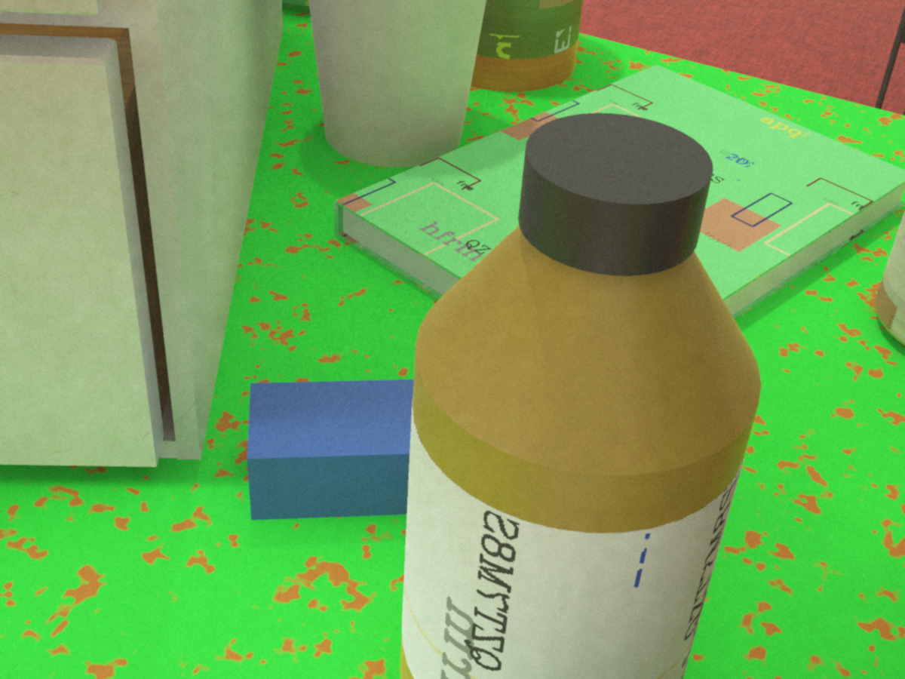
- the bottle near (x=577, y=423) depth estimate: 19.0 centimeters
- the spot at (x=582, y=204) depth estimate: 18.1 centimeters
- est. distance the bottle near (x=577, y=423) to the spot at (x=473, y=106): 32.7 centimeters
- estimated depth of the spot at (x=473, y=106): 49.8 centimeters
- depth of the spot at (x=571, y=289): 19.0 centimeters
